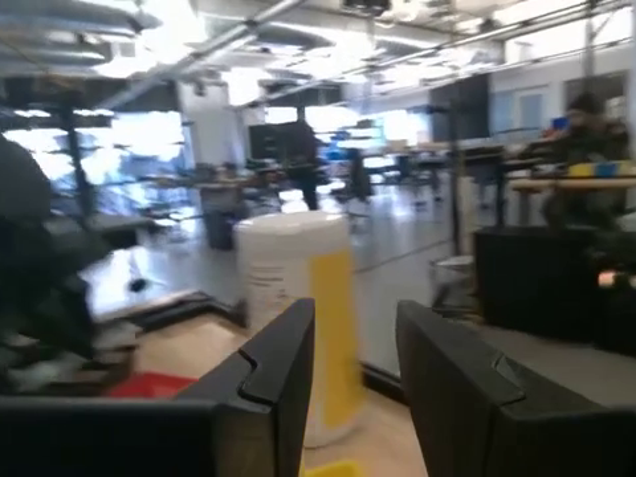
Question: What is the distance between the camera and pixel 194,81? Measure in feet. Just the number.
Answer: 16.3

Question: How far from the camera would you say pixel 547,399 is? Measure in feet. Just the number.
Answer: 0.2

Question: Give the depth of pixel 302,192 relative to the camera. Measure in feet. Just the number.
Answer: 15.6

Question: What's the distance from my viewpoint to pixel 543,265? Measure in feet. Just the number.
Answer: 7.4

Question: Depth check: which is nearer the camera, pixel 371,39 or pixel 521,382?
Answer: pixel 521,382

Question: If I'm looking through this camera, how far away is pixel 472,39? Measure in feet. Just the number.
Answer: 15.9

